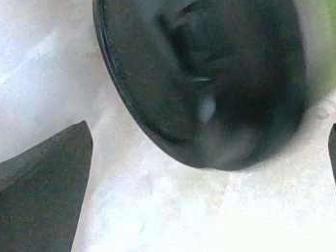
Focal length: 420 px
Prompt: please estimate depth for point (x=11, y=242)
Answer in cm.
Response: 9.7 centimeters

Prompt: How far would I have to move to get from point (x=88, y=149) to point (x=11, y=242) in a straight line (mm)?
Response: 56 millimeters

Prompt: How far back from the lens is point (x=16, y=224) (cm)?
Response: 10.0 centimeters

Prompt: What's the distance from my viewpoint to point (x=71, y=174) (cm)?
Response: 13.4 centimeters

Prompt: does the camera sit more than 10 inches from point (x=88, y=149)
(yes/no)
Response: no

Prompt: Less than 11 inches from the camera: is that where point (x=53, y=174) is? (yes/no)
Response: yes

